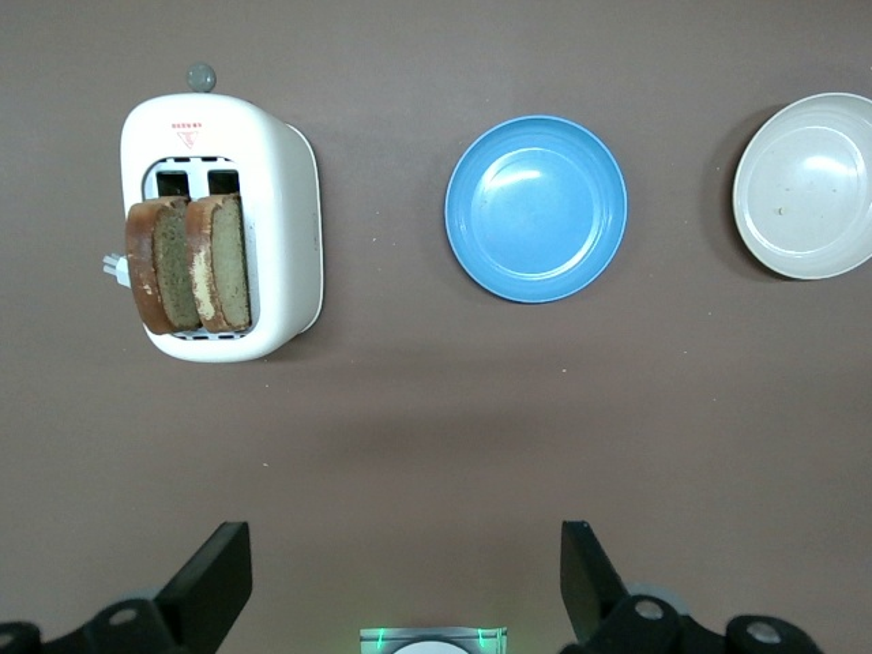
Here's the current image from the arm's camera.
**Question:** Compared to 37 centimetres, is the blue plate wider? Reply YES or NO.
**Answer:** NO.

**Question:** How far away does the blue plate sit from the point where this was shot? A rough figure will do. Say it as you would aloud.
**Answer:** Fifty-eight centimetres.

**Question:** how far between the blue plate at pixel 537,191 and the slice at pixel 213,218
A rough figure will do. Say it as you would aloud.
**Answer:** Thirty-five centimetres.

